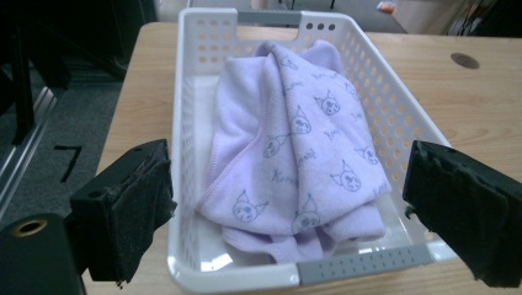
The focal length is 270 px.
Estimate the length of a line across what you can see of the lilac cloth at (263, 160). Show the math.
Physical size ≈ 16.4 cm
Endpoints: (207, 181), (365, 124)
Apparent size = √((365 - 207)² + (181 - 124)²) = 168 px
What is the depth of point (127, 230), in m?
0.067
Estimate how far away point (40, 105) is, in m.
1.137
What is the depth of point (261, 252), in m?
0.208
